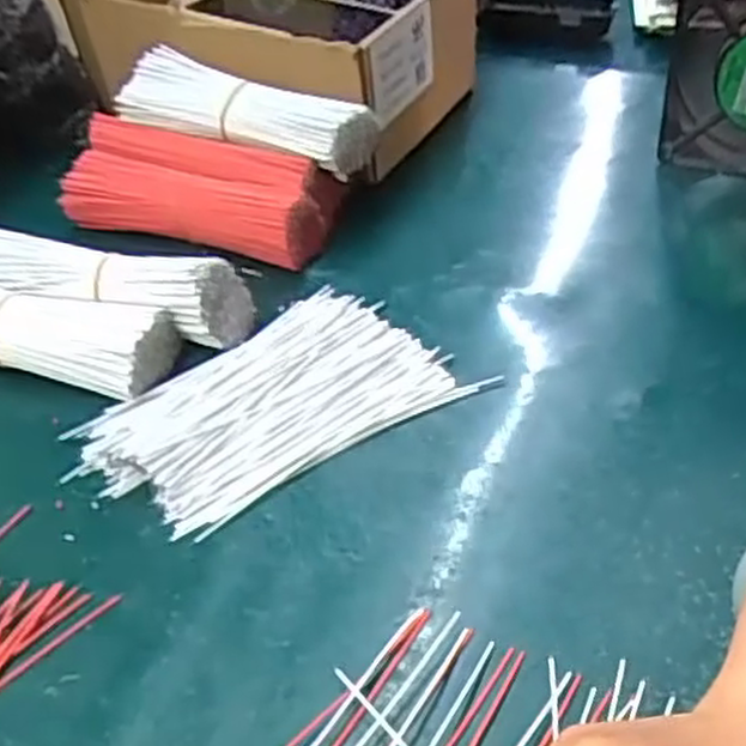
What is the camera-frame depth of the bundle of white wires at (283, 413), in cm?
42.1
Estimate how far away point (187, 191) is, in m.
0.51
